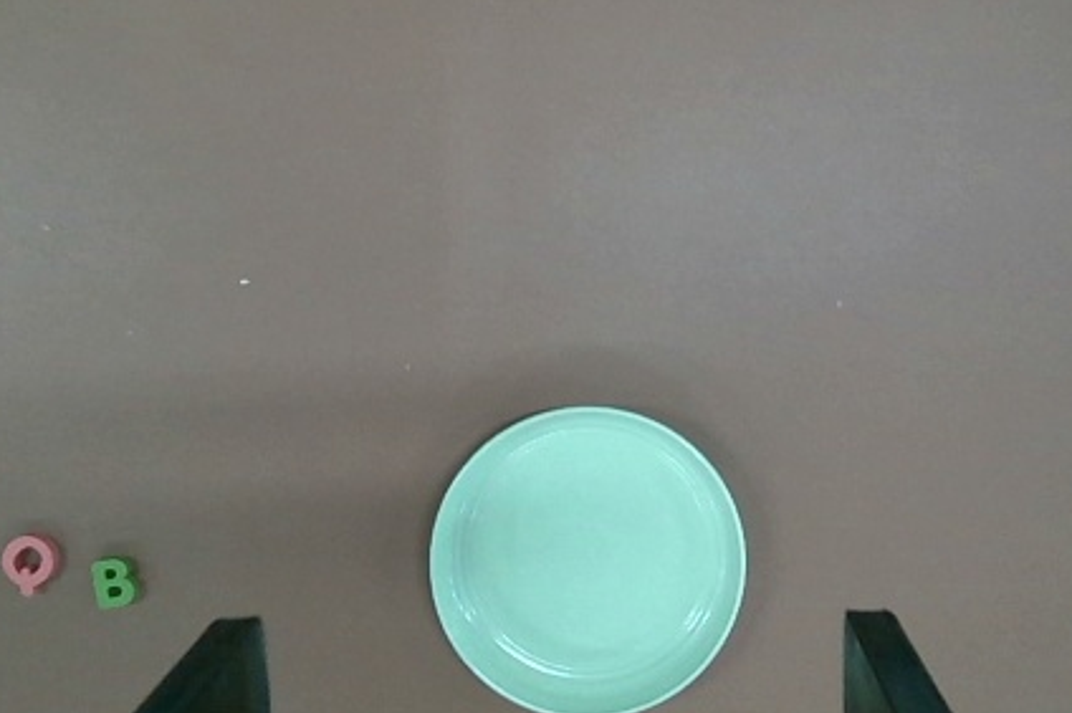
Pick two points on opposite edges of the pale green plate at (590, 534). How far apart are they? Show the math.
Physical size ≈ 19.8 cm
Edges: (431, 563), (744, 563)
Size in the image = 744 − 431 = 313 px
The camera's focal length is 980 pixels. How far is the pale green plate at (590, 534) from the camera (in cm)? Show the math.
Distance = focal length × physical size ÷ size in the image = 980 × 19.8 ÷ 313 = 62.0 cm
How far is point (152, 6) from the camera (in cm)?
63.3
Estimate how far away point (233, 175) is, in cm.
63.3
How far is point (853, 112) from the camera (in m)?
0.638
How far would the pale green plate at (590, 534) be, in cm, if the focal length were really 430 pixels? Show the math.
Distance = focal length × physical size ÷ size in the image = 430 × 19.8 ÷ 313 = 27.2 cm
